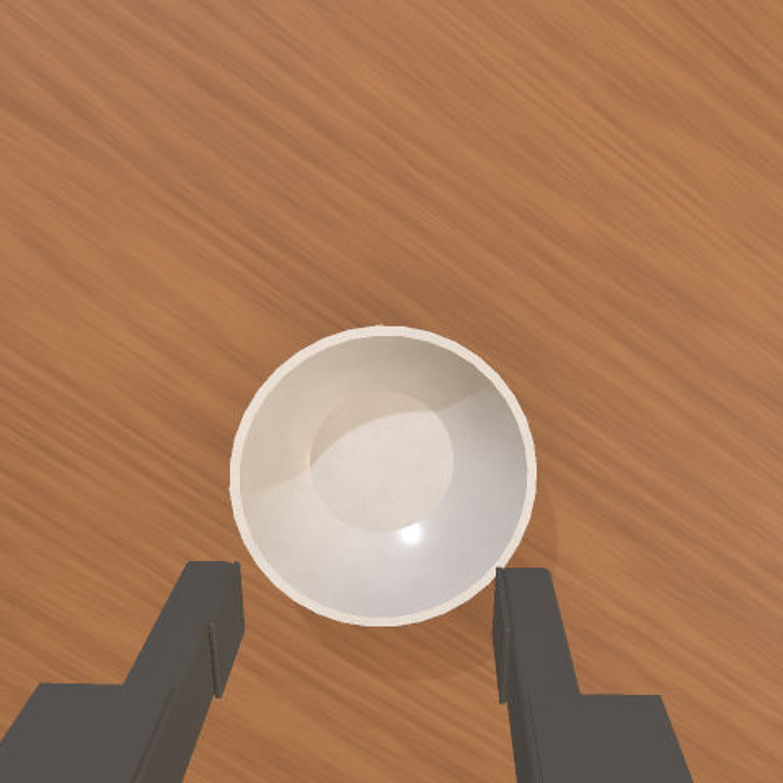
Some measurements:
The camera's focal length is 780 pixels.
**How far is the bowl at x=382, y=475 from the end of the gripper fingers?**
around 119mm

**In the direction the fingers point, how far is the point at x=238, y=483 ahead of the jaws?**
around 87mm

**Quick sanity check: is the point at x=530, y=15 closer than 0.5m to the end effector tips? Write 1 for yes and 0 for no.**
1

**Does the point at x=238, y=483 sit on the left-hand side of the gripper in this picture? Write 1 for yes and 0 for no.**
1

